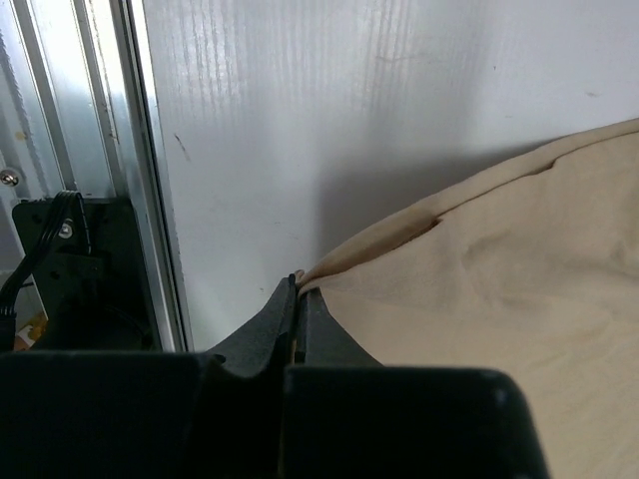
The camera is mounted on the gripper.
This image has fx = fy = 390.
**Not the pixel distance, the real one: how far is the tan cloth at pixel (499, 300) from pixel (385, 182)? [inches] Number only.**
4.0

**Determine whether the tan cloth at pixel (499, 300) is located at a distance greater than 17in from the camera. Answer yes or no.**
No.

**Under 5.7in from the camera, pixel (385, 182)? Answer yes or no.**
No.

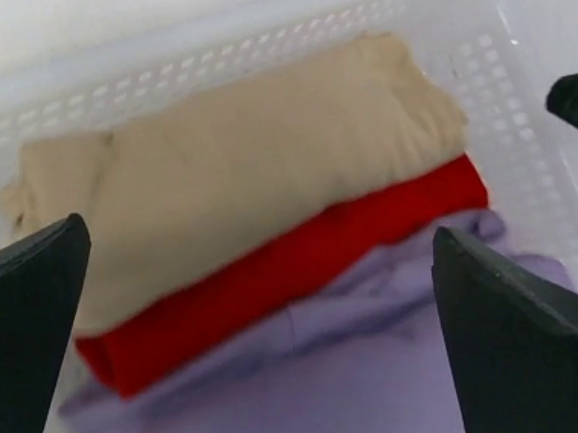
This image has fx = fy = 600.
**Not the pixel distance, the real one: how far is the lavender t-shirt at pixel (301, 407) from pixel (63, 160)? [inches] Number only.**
5.8

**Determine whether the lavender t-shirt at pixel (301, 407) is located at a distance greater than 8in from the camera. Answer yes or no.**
Yes.

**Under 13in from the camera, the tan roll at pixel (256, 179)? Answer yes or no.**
Yes.

